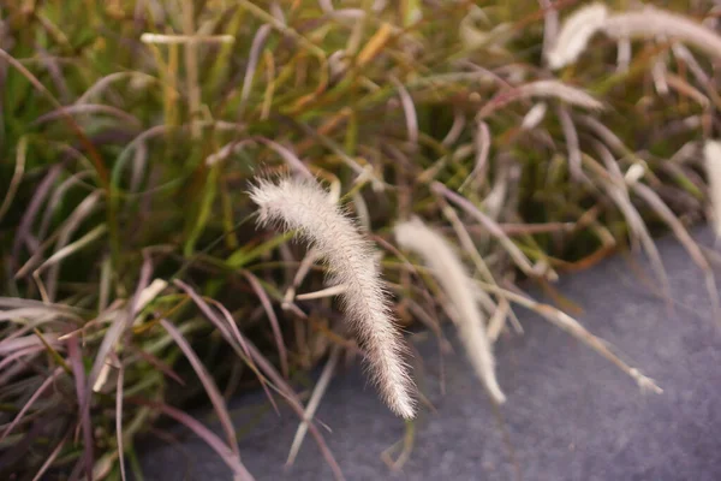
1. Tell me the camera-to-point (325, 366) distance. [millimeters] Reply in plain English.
Roughly 567 millimeters from the viewpoint.
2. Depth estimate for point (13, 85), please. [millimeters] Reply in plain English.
About 560 millimeters from the camera.
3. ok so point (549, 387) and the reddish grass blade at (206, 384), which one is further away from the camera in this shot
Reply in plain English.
Point (549, 387) sits farther back.
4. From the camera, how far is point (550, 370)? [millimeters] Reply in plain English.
The camera is 561 millimeters from point (550, 370).
